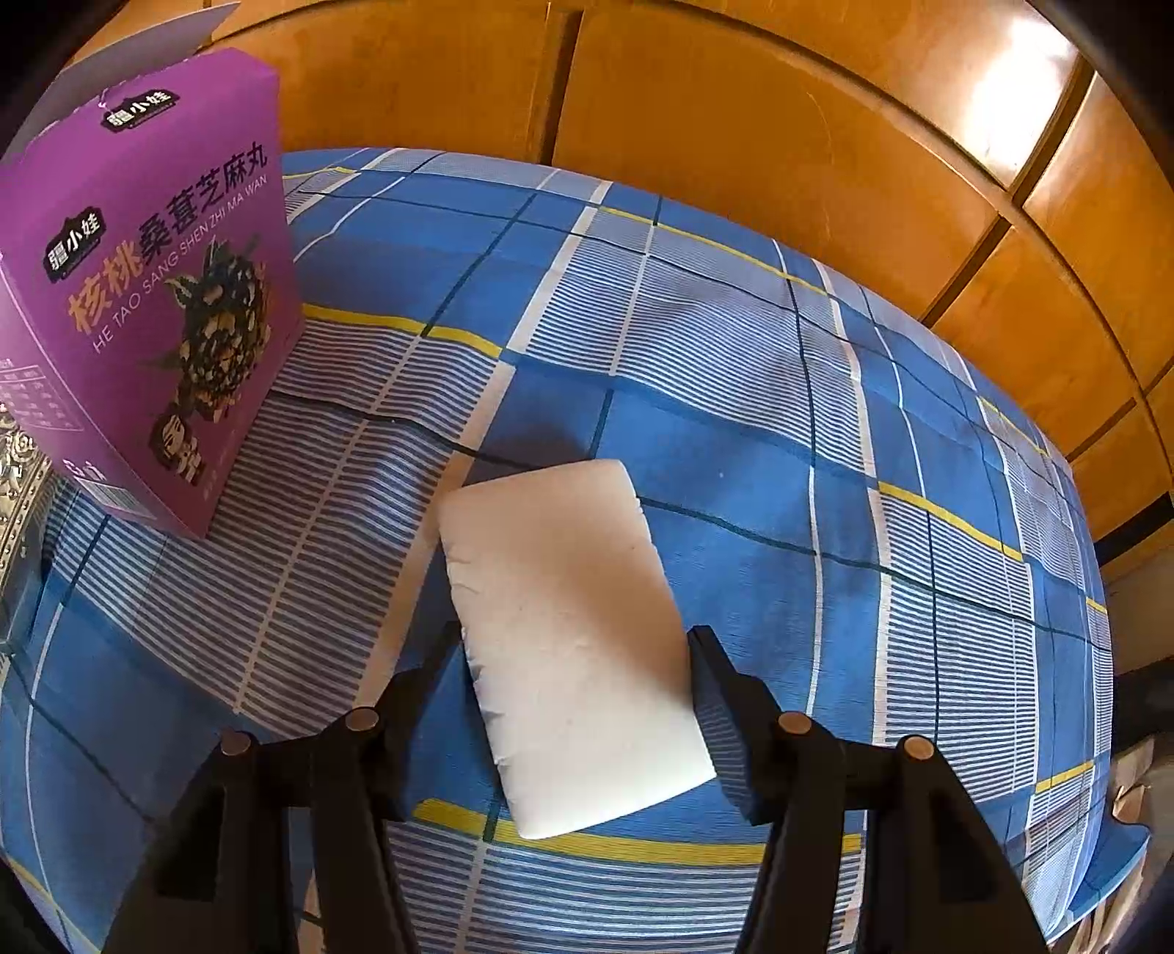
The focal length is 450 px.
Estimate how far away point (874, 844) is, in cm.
5.0
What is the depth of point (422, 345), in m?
0.187
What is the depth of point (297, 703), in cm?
11.8
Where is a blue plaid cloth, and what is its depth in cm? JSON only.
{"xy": [878, 538], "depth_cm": 20.1}
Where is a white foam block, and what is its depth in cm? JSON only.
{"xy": [577, 647], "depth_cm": 11.4}
